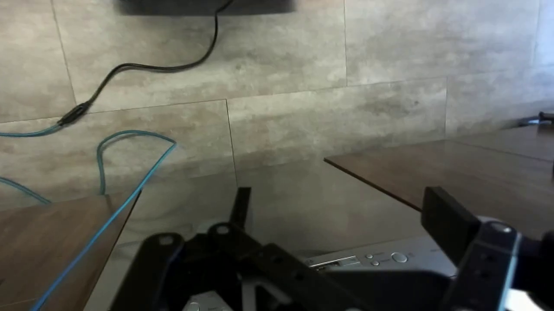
- For this photo, is point <372, 157> or point <301, 146> closer to the camera?
- Comparing point <372, 157> and point <301, 146>, the smaller distance from the camera belongs to point <372, 157>.
- Tell me how far into the scene point <105, 227> sits, measured from the camera. (in inches)
- The depth of point <105, 227> is 28.1 inches.
- How much depth separates point <89, 247> from point <273, 17> (inches)?
- Measured from the camera, point <273, 17> sits behind point <89, 247> by 18.7 inches.
- Point <50, 245> and point <202, 50>: which one is nearer to the camera?
- Of point <50, 245> and point <202, 50>, the lower depth value goes to point <50, 245>.
